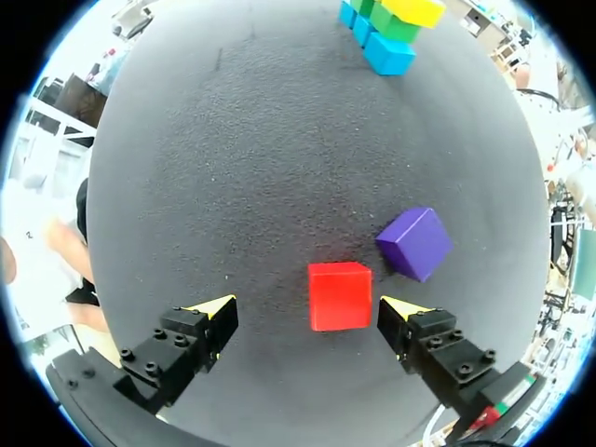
Question: More than 7.6 centimetres between the camera and the surface at <195, 131>?
a) No b) Yes
Answer: b)

Question: Need depth of the surface at <256, 186> from the camera.
a) 18.0 centimetres b) 11.7 centimetres
Answer: b)

Question: Tell me the distance from the viewpoint to the surface at <416, 102>.
a) 7.7 centimetres b) 4.9 centimetres c) 12.3 centimetres
Answer: c)

